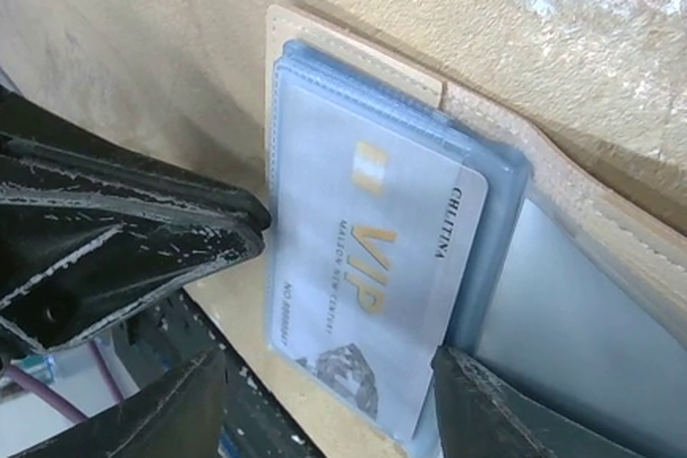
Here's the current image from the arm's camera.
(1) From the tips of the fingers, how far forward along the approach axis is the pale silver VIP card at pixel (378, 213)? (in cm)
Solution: about 2.0 cm
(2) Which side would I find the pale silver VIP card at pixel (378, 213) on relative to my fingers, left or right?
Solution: right
